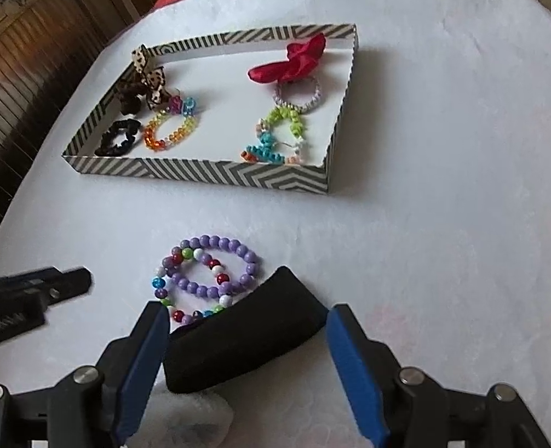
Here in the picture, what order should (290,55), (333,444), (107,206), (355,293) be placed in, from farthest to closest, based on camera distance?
(290,55)
(107,206)
(355,293)
(333,444)

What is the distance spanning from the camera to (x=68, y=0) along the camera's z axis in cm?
53.6

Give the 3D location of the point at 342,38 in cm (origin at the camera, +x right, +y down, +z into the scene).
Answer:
(8.5, -22.5, 36.0)

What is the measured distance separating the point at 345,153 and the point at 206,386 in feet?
0.720

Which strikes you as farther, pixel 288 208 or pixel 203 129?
pixel 203 129

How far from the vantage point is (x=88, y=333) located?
260 mm

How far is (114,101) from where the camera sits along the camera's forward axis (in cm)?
41.8

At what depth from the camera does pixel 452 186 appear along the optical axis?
0.818 feet

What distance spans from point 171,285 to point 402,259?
0.601 ft

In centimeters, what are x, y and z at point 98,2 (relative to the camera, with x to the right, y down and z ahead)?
(-43.3, -56.5, 62.5)

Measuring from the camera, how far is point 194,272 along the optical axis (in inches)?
10.51

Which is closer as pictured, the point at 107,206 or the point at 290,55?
the point at 107,206

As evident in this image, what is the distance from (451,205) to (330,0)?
340 millimetres

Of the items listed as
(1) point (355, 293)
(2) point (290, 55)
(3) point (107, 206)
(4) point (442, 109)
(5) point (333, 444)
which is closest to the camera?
(5) point (333, 444)

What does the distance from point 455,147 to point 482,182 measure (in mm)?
42

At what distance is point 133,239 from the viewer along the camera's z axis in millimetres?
301

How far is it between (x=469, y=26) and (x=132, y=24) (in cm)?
57.9

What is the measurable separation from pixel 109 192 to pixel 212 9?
1.122ft

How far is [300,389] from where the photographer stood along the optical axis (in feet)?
0.665

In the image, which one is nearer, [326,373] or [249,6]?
[326,373]

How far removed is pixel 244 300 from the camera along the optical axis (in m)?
0.211

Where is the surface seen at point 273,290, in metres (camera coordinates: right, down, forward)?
(-0.001, 0.043, 0.215)

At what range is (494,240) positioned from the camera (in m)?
0.218
